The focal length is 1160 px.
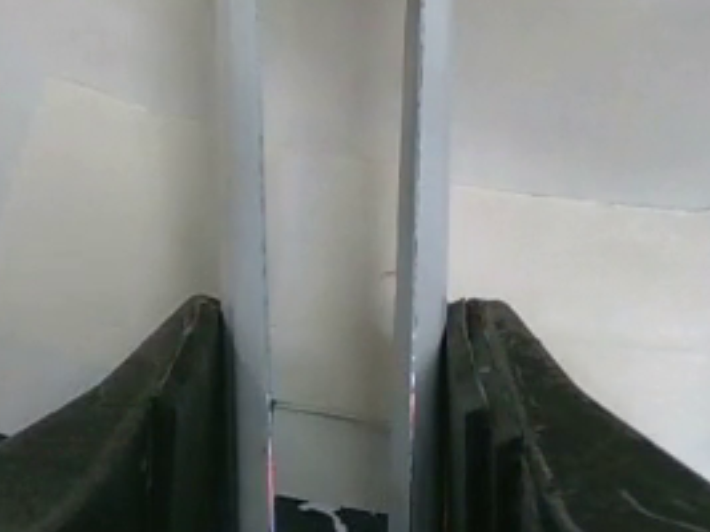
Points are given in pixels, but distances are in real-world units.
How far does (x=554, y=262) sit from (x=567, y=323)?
0.013m

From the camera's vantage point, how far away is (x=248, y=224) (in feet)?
0.814

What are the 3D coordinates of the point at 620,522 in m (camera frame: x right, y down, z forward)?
(0.018, 0.017, 0.077)

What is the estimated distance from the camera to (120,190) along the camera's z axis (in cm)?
25.4

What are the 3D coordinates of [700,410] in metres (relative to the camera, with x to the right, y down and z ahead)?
(0.073, 0.030, 0.242)

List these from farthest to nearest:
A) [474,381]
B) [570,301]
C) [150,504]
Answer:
[570,301] > [474,381] > [150,504]

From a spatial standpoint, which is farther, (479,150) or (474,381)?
(479,150)

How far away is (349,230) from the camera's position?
25.1 cm

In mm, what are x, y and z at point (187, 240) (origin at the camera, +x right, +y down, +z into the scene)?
(-36, -6, 254)

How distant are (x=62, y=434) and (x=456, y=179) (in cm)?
16.1

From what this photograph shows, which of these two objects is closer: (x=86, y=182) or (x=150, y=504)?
(x=150, y=504)

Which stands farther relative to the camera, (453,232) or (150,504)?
(453,232)

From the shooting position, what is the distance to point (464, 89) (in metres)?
0.248

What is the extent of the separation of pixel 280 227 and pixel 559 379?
145 millimetres

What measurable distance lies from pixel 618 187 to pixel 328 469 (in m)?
0.089

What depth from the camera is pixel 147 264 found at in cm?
25.4

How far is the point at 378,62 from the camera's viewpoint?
0.249 meters

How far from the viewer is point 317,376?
253 millimetres

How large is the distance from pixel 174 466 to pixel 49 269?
0.163 metres

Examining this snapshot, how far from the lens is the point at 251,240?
24.8cm

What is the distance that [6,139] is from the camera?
255 mm

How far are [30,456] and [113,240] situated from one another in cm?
16.4

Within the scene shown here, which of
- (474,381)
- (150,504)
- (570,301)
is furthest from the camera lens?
(570,301)
